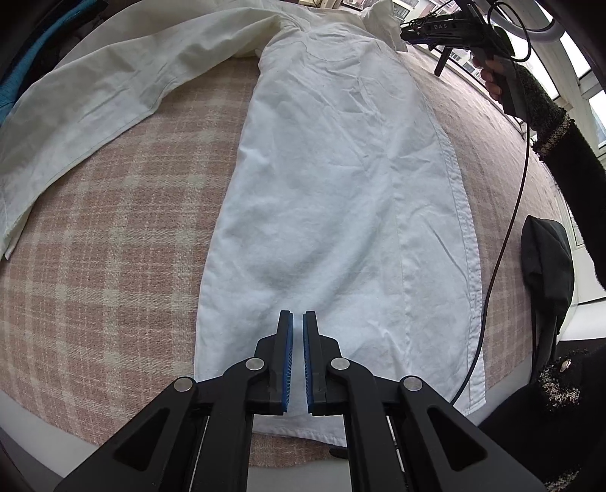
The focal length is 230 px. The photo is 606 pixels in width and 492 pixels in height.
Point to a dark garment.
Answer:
[545, 260]

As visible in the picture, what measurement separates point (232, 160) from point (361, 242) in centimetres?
11.6

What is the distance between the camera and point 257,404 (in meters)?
0.062

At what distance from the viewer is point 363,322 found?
5.66 inches

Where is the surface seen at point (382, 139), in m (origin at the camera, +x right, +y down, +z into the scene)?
(0.077, -0.111, 0.191)

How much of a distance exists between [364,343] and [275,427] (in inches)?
3.14

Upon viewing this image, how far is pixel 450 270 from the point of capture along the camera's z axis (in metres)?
0.173

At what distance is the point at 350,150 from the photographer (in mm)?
177

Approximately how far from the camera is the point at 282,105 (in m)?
0.173

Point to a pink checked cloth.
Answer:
(113, 246)

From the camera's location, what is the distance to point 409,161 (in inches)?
7.60

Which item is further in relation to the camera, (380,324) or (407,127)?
(407,127)

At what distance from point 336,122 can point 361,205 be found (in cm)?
8.5

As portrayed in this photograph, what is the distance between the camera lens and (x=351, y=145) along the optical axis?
0.179 metres

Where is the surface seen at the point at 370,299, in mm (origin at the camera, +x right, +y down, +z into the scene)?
(47, 29, 151)

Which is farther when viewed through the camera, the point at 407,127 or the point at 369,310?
the point at 407,127

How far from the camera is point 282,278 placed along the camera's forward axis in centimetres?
14.0

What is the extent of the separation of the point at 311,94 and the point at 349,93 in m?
0.048

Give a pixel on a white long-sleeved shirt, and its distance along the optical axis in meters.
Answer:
[333, 181], 0.166 meters
